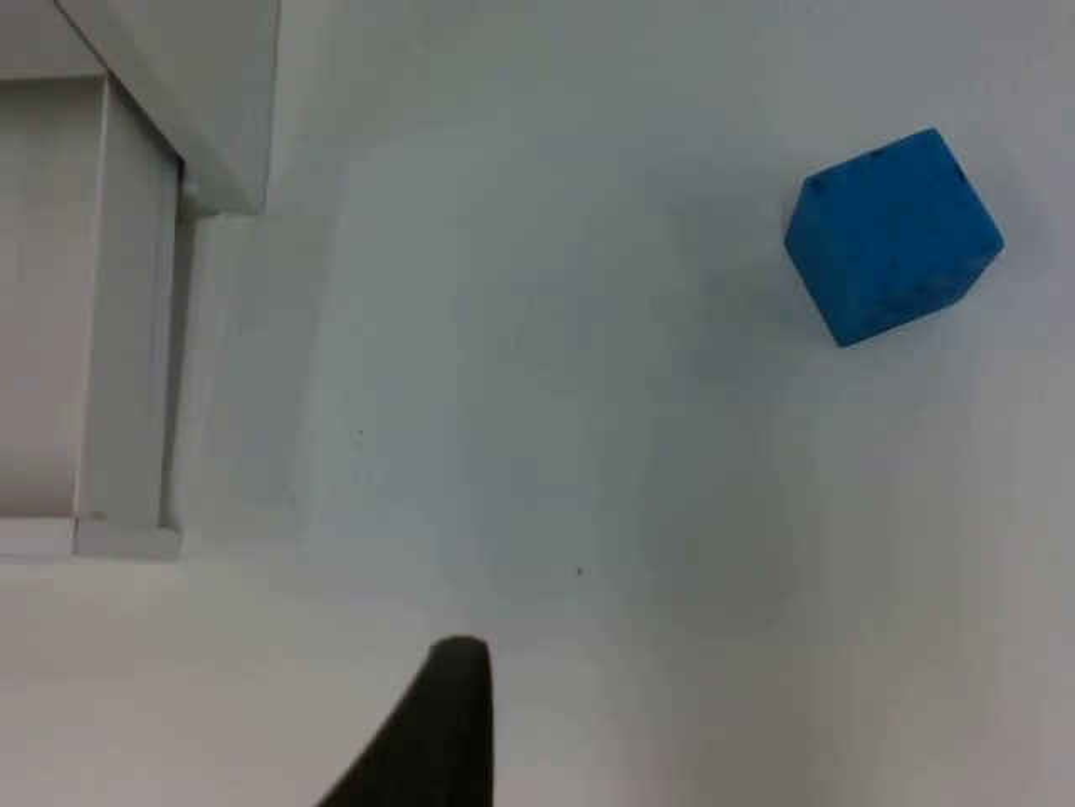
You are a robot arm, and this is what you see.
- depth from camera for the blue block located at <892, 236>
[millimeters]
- Roughly 346 millimeters.
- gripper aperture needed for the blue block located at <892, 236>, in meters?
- Just about 0.068 meters.
